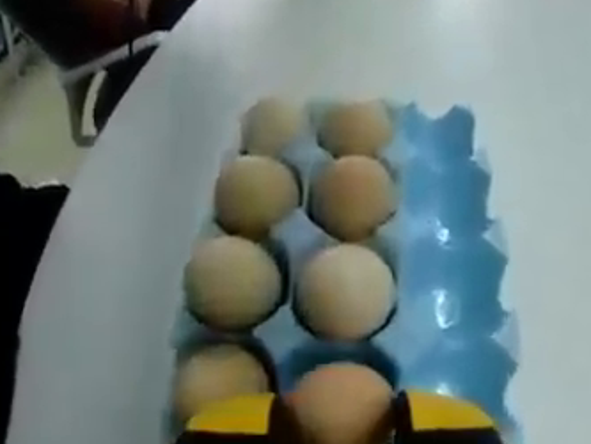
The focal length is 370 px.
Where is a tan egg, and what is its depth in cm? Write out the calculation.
Location: (354, 198)
Edges: (322, 226), (382, 166)
Size in pixels = √((382 − 322)² + (226 − 166)²) = 85 px
Real size ≈ 3.8 cm
Distance = focal length × real size ÷ size in pixels = 370 × 3.8 ÷ 85 = 16.5 cm
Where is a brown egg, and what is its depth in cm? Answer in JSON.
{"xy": [341, 404], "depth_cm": 9.9}
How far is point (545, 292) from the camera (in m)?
0.174
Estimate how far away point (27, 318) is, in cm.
18.6
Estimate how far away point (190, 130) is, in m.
0.263
